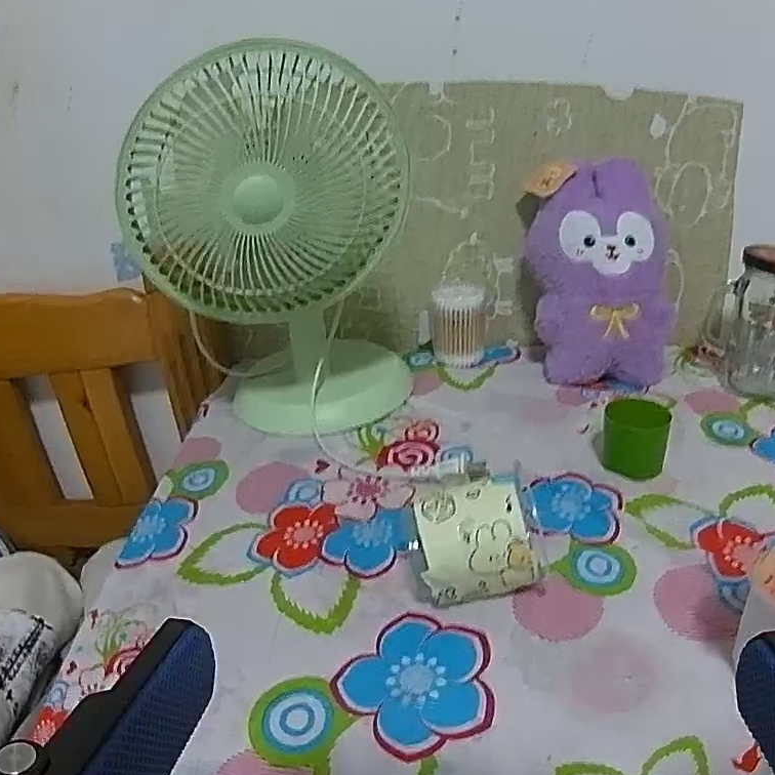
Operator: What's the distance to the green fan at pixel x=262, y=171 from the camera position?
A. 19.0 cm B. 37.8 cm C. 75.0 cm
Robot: B
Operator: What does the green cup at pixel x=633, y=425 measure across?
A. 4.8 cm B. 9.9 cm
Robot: A
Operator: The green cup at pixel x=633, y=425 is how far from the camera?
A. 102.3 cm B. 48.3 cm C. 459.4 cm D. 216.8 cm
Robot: B
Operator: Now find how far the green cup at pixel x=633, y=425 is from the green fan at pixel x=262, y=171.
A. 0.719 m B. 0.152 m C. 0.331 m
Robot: C
